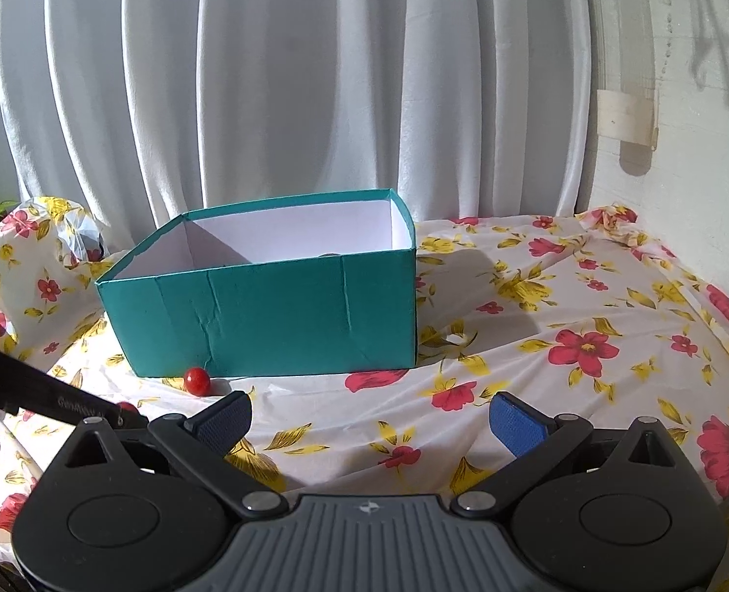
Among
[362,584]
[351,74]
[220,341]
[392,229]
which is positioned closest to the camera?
[362,584]

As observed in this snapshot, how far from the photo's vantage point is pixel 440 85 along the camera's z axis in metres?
0.52

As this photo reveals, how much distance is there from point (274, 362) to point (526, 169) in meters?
0.59

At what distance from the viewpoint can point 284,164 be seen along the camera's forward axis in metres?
0.59

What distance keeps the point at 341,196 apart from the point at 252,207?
116 mm

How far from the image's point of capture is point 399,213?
38.5 cm

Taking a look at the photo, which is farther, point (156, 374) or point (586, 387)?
point (156, 374)

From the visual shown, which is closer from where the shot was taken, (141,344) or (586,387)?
(586,387)

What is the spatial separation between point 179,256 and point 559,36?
76.0 centimetres

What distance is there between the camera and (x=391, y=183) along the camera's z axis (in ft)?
2.07

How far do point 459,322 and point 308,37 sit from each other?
0.50 meters

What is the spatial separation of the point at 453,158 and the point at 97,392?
62.7cm

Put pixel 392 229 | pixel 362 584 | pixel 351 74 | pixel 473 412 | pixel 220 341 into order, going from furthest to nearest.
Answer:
pixel 351 74 > pixel 392 229 > pixel 220 341 > pixel 473 412 > pixel 362 584

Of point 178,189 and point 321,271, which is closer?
point 321,271

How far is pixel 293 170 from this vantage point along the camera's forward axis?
23.47 inches

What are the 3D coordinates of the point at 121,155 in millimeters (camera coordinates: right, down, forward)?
(-461, -271, 544)

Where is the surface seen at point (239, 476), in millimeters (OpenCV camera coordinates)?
(-25, 35, 62)

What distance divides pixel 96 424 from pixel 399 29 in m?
0.64

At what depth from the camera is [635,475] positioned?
0.05m

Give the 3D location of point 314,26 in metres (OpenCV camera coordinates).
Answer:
(-0.082, -0.440, 0.470)

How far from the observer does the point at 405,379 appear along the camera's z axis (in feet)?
0.99

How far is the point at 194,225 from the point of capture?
451mm

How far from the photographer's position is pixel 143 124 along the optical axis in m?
0.47
